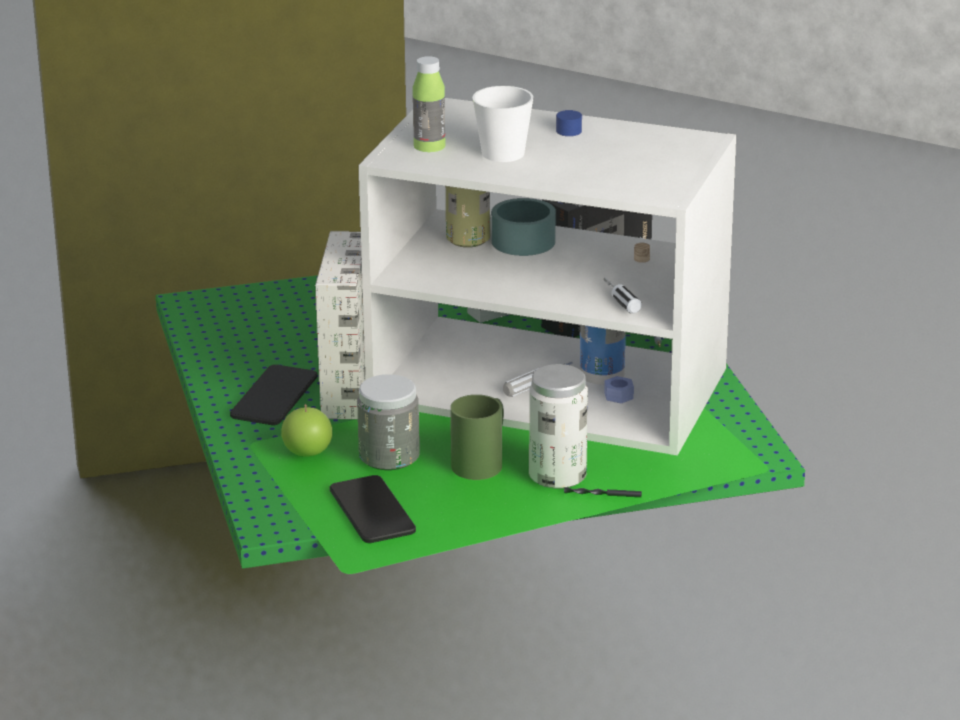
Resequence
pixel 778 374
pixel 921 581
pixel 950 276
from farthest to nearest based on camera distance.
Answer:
pixel 950 276
pixel 778 374
pixel 921 581

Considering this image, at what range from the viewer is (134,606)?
4549 millimetres

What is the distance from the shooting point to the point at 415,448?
343.5 cm

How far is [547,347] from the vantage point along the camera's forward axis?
3717 millimetres

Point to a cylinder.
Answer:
[642, 252]

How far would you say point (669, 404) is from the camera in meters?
3.564

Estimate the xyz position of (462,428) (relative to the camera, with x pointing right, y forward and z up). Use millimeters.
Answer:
(-23, 3377, -91)

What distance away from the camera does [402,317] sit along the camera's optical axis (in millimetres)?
3653

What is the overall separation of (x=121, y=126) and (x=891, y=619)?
164.7 cm

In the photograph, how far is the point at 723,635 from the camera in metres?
4.456

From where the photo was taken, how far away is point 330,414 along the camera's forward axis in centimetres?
355.4

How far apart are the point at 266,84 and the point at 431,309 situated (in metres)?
1.039

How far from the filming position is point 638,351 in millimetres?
3704

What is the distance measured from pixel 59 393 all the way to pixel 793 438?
59.41 inches

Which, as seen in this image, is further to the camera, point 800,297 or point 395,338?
point 800,297

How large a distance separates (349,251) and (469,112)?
262mm

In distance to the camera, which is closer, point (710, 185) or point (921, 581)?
point (710, 185)

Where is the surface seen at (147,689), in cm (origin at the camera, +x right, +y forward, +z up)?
(-56.7, 432.5, -56.2)
